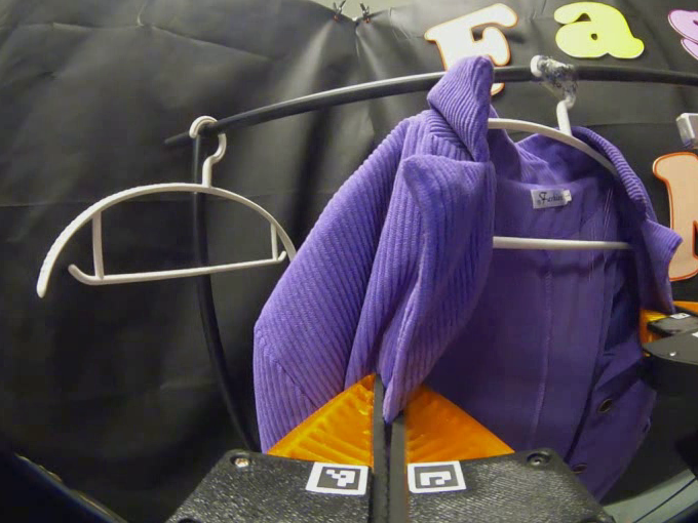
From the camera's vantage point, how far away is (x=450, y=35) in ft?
2.17

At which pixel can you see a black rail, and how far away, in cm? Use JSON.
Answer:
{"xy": [349, 91], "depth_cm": 25.5}

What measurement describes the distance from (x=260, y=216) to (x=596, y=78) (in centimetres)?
60.7

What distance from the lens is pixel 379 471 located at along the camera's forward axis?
0.07 metres

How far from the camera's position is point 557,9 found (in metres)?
0.46

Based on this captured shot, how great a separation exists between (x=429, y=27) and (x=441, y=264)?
1006 mm

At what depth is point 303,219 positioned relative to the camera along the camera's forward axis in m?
0.70

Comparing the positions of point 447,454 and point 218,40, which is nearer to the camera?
point 447,454

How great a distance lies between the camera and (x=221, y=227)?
577 millimetres

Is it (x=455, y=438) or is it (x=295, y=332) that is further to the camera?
(x=295, y=332)

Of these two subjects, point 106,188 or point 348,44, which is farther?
point 348,44

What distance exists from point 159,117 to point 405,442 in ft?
2.02

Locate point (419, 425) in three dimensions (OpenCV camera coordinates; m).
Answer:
(0.022, 0.064, 0.098)

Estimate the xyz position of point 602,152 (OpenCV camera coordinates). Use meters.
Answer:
(0.216, -0.101, 0.205)

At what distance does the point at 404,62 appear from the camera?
0.78 metres

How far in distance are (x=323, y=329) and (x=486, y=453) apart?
0.09 metres

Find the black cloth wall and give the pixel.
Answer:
[92,107]

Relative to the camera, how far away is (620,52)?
0.39 metres

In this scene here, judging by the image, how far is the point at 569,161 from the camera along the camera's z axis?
238 millimetres
